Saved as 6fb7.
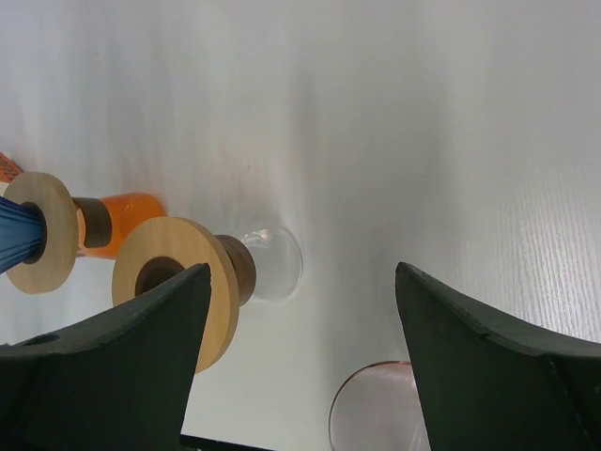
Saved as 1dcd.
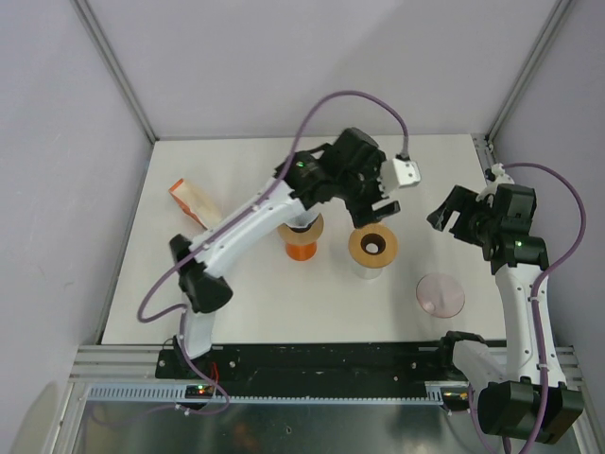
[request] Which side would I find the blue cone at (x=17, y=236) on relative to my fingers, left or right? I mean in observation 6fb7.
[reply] left
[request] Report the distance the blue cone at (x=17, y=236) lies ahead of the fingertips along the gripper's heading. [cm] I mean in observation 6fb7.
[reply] 11.3 cm
